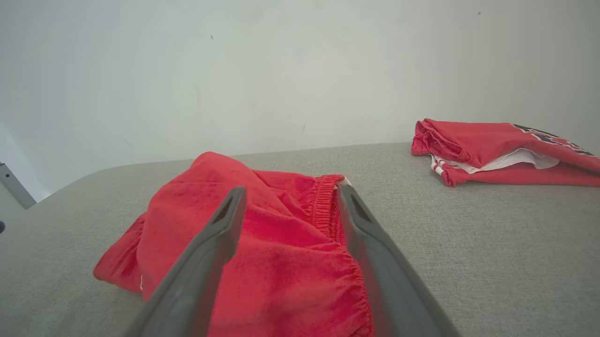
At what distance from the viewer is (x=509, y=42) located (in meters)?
0.441

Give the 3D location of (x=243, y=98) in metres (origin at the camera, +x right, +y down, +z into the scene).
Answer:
(-0.151, -0.228, 0.588)

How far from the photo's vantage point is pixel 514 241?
0.199 metres

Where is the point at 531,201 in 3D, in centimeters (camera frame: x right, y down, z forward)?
(24.7, 1.8, 23.6)

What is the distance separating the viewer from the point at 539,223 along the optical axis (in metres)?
0.211

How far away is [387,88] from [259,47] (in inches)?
12.33

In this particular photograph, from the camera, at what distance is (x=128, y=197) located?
14.72 inches

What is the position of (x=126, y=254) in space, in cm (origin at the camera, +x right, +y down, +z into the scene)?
(-15.8, 6.2, 19.9)

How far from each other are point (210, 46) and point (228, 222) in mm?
606

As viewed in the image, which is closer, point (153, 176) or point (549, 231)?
point (549, 231)

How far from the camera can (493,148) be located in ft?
0.905

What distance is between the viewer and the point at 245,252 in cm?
15.5

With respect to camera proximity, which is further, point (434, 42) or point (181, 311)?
point (434, 42)

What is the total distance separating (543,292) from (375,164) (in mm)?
233

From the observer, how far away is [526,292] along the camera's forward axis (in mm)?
161

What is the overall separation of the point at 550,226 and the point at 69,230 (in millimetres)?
594

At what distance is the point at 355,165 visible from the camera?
357 millimetres

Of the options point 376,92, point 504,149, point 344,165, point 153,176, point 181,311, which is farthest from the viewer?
point 376,92

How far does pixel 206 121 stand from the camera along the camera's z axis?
0.636m

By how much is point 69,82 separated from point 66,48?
97 millimetres

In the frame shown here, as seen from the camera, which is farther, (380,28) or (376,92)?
(376,92)

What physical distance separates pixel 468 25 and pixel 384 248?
0.590 m

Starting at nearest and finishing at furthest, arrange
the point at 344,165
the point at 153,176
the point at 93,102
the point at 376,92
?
the point at 344,165
the point at 153,176
the point at 376,92
the point at 93,102
